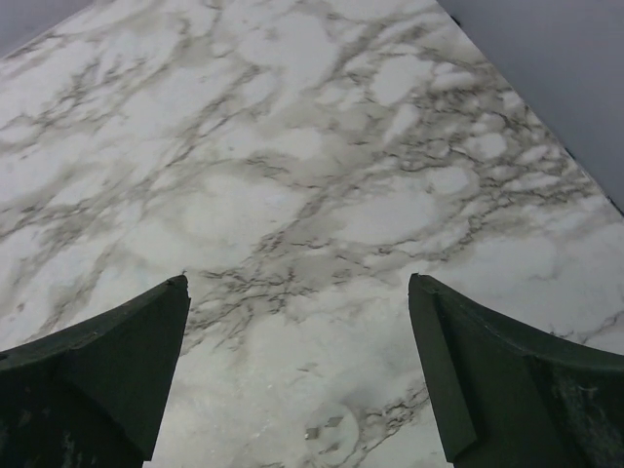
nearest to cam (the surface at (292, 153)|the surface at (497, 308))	the surface at (497, 308)
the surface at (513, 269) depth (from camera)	27 centimetres
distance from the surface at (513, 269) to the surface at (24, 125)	48 centimetres
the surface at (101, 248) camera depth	34 centimetres
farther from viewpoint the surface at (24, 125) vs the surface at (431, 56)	the surface at (24, 125)
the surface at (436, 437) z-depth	25 centimetres
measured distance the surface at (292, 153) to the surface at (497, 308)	20 centimetres
